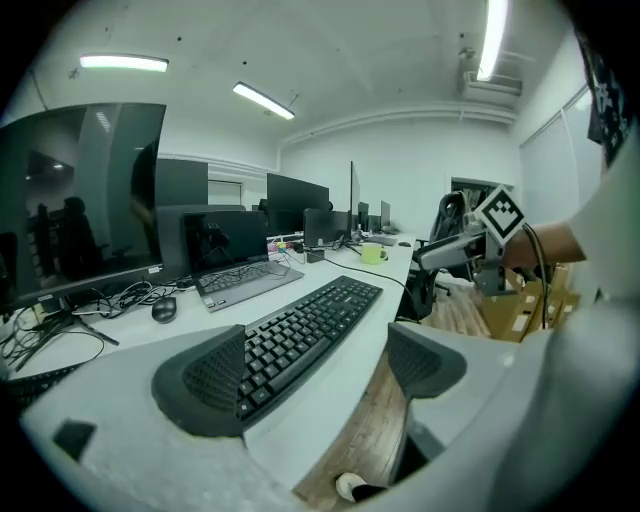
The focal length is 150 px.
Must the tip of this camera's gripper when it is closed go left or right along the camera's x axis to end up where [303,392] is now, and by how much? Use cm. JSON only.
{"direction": "left", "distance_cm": 2.7}

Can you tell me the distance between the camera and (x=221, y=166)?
8.167 feet

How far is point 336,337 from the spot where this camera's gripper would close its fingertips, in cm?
14.6

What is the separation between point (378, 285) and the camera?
455 millimetres

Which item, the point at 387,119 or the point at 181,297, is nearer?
the point at 181,297

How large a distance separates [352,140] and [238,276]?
3445 mm

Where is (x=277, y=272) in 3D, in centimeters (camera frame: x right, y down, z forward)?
(-14.6, 6.9, 51.5)

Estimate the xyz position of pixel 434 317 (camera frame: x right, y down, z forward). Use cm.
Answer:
(125.8, 70.7, 134.0)

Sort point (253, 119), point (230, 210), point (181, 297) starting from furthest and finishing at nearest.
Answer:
point (253, 119) → point (230, 210) → point (181, 297)

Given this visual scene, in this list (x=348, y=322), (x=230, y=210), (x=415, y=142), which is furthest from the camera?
(x=415, y=142)

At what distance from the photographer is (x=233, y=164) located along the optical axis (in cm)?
265.5

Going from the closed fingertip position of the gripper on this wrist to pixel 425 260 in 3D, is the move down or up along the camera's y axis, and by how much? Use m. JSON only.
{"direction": "up", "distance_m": 0.043}

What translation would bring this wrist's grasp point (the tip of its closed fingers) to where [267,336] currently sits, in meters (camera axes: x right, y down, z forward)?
(-0.090, 0.080, 0.106)

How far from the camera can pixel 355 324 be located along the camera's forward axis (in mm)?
266

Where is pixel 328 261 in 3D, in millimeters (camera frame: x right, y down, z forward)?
(43, 40, 691)

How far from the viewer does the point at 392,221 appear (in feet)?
8.607

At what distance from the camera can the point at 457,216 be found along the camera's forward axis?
722mm

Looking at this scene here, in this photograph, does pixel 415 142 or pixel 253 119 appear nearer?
pixel 415 142

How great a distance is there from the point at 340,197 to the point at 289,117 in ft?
6.243

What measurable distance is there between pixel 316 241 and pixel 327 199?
492 mm

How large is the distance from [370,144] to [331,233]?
8.647 feet

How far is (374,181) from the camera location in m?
2.658

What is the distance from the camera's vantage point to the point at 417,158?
2173 millimetres

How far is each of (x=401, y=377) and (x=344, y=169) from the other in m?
3.418

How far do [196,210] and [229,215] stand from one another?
0.381 ft

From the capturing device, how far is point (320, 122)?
109.41 inches

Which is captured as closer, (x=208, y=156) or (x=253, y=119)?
(x=208, y=156)
